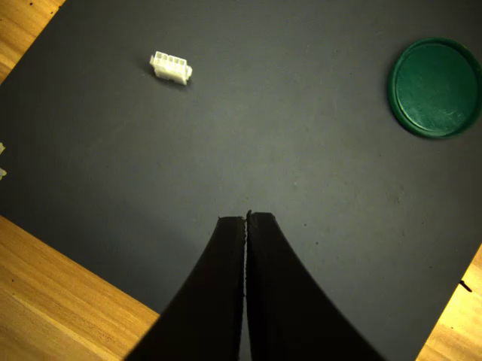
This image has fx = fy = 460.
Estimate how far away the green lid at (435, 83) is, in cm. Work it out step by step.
Real size ≈ 7.7 cm
Edges: (435, 38), (435, 138)
Size in pixels = 138 - 38 = 100 px
Depth = focal length × real size / size in pixels = 460 × 7.7 / 100 = 35.4 cm
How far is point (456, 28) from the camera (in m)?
0.354
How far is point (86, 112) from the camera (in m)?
0.312
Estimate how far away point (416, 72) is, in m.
0.344
